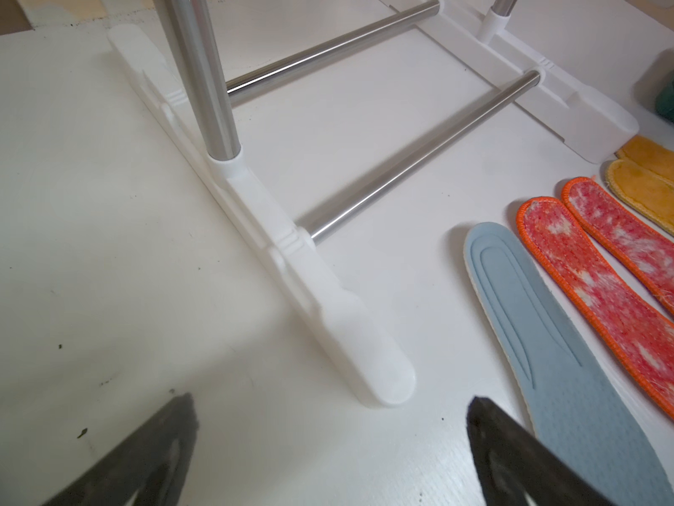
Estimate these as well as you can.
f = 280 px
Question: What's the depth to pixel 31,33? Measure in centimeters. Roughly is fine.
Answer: 30

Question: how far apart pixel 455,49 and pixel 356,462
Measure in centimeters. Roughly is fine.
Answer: 45

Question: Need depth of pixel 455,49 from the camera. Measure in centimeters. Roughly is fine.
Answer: 38

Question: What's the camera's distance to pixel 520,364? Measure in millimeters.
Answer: 222

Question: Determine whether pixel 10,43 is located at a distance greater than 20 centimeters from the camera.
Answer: yes

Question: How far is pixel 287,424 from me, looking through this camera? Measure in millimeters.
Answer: 185

